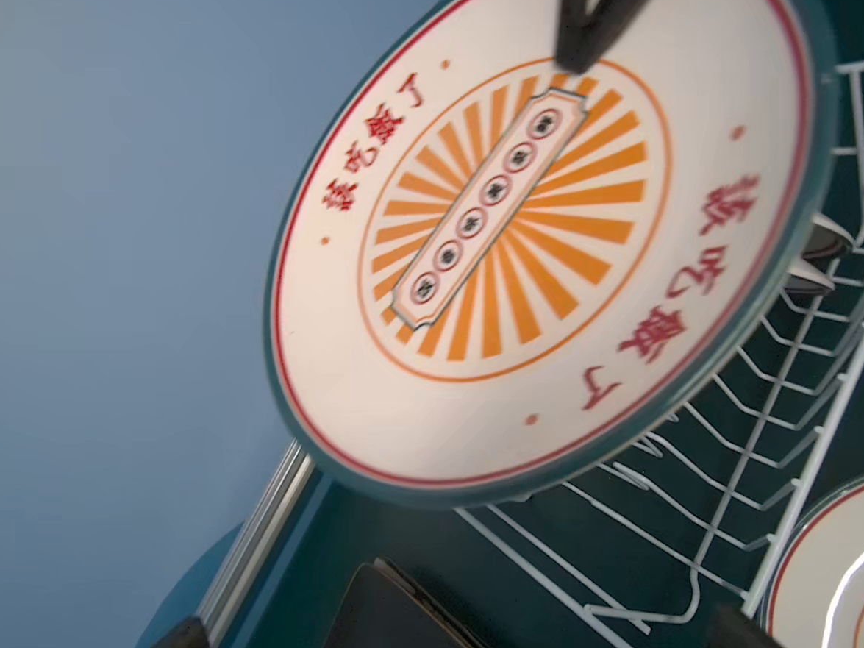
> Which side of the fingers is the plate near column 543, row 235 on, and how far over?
right: 3.2 cm
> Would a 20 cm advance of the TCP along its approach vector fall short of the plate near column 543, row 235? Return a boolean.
false
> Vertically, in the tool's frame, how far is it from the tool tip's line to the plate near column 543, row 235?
up: 4.4 cm
